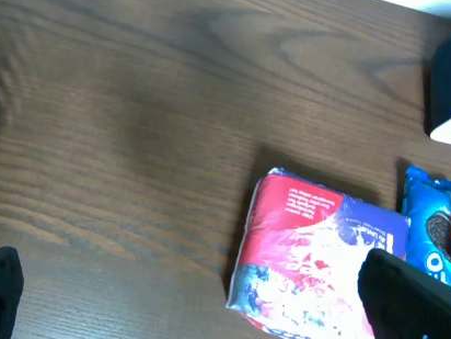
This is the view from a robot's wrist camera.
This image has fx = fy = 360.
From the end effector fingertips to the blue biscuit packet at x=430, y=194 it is 0.335m.
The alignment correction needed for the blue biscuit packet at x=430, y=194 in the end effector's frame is 0.231m to the right and 0.121m down.
